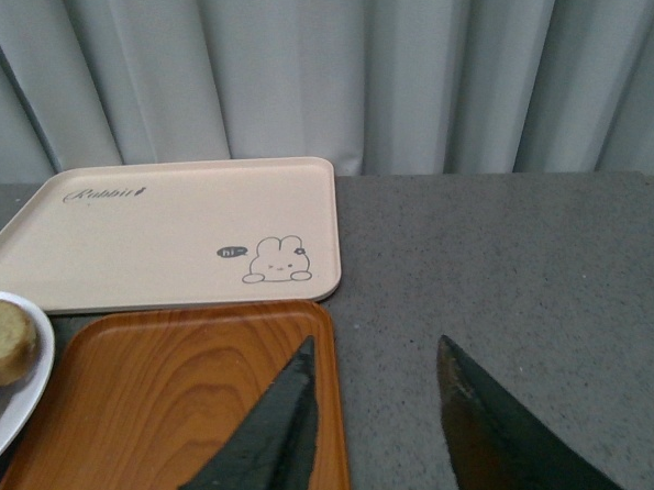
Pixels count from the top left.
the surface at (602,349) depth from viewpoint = 355 mm
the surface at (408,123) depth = 563 mm
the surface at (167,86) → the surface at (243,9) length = 127 mm
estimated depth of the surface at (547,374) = 339 mm
